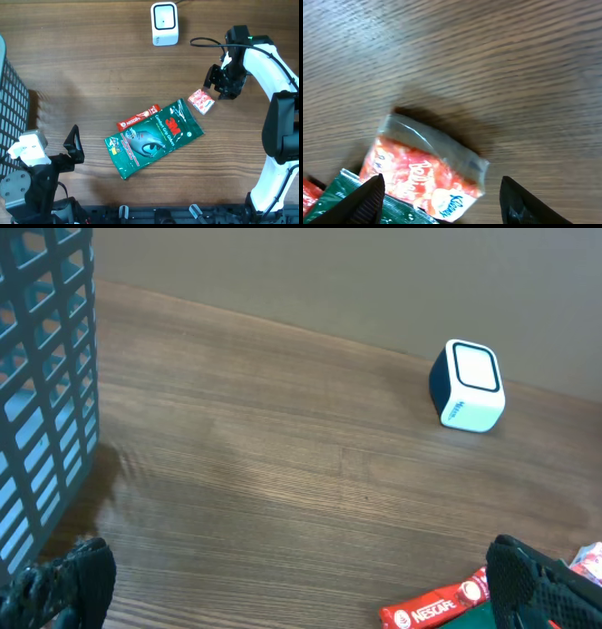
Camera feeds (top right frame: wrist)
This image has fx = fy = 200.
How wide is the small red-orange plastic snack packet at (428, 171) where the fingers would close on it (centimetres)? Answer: ~4.8 cm
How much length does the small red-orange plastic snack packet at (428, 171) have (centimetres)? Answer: ~6.8 cm
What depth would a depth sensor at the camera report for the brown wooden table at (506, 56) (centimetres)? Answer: ~9.6 cm
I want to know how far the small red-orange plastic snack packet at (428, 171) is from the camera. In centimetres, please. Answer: ~11.4 cm
